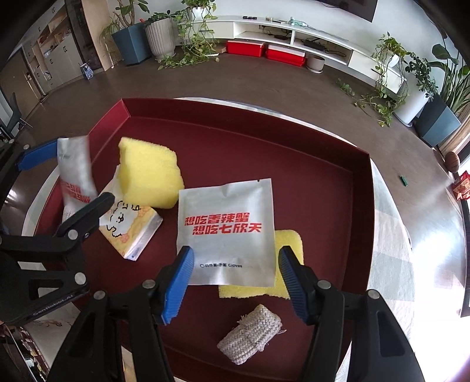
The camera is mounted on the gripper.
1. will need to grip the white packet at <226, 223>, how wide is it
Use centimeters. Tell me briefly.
The white packet at <226, 223> measures 7.3 centimeters across.
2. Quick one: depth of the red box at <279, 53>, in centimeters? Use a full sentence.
The z-distance from the camera to the red box at <279, 53> is 113.9 centimeters.
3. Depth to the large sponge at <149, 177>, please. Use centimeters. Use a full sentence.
The camera sees the large sponge at <149, 177> at a depth of 13.4 centimeters.
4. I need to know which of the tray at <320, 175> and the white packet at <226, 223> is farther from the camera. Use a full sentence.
Measured from the camera, the farther of the tray at <320, 175> and the white packet at <226, 223> is the tray.
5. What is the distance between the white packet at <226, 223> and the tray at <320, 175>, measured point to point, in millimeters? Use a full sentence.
The Euclidean distance from the white packet at <226, 223> to the tray at <320, 175> measures 129 millimeters.
